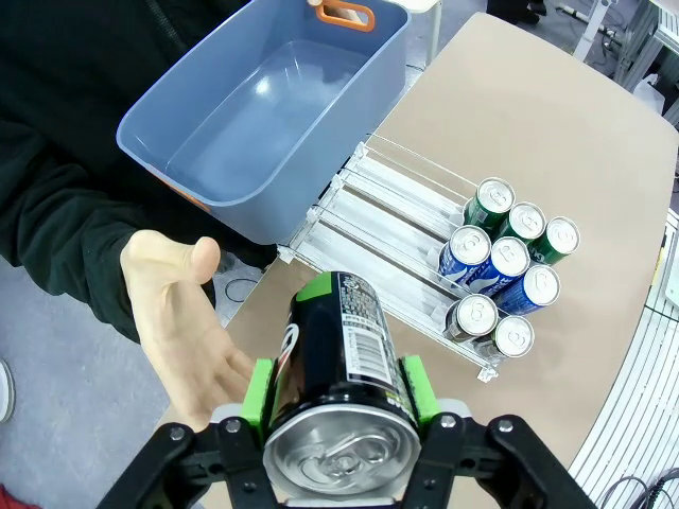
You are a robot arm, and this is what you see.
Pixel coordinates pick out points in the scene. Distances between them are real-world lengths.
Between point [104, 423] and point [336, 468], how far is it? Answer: approx 1825 millimeters
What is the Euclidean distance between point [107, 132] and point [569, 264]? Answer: Best guess: 723 millimeters.
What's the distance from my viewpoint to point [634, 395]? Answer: Close to 599 millimeters.
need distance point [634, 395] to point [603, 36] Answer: Around 2472 millimeters, point to point.
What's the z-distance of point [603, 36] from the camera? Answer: 1837 millimeters.
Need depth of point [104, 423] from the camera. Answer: The depth is 1393 millimeters.
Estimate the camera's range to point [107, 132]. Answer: Approximately 397 millimeters.
